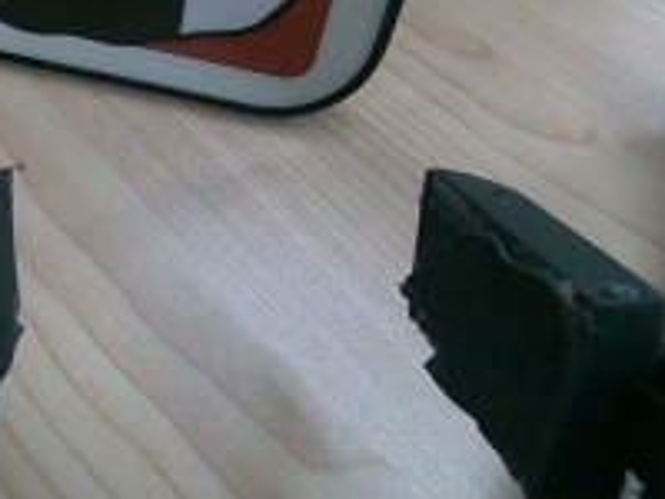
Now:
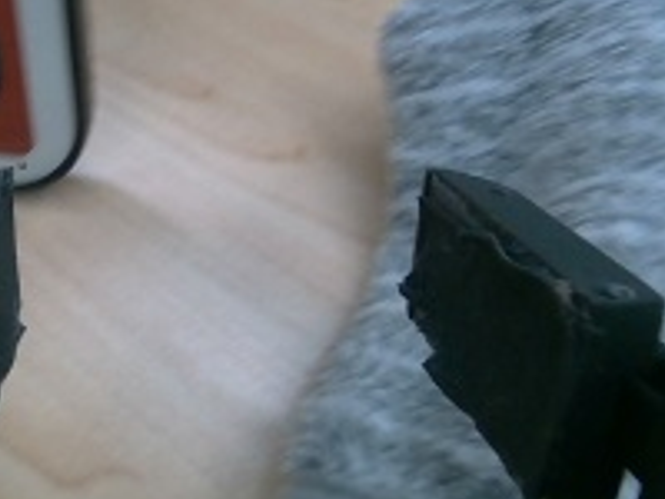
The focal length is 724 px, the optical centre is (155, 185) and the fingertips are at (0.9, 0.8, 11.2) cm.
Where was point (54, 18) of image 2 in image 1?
out of view
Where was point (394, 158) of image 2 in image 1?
out of view
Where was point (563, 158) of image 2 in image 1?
out of view
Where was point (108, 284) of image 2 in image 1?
[362, 243]
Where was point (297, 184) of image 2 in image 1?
[586, 171]
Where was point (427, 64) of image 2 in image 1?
out of view
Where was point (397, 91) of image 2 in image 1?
out of view
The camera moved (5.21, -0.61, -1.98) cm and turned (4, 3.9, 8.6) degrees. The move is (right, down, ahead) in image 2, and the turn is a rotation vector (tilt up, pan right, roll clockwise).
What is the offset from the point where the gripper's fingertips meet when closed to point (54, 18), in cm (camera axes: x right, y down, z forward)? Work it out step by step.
Match in image 1: out of view, so can't triangulate
Depth by eye ≈ 16.2 cm
Right of the camera = (x − centre x) × depth ÷ focal length = (54 − 155) × 16.2 ÷ 724 = -2.3 cm
Down from the camera = (y − centre y) × depth ÷ focal length = (18 − 185) × 16.2 ÷ 724 = -3.7 cm
Offset = (right, down, depth) − fingertips = (-2.3, -3.7, 16.2) − (0.9, 0.8, 11.2) = (-3.2, -4.5, 5.0) cm
Between the fingers? no
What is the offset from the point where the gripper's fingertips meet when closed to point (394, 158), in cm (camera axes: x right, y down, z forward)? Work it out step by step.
Match in image 1: out of view, so can't triangulate
Depth by eye ≈ 17.4 cm
Right of the camera = (x − centre x) × depth ÷ focal length = (394 − 155) × 17.4 ÷ 724 = 5.7 cm
Down from the camera = (y − centre y) × depth ÷ focal length = (158 − 185) × 17.4 ÷ 724 = -0.6 cm
Offset = (right, down, depth) − fingertips = (5.7, -0.6, 17.4) − (0.9, 0.8, 11.2) = (4.8, -1.4, 6.2) cm
Between the fingers? no
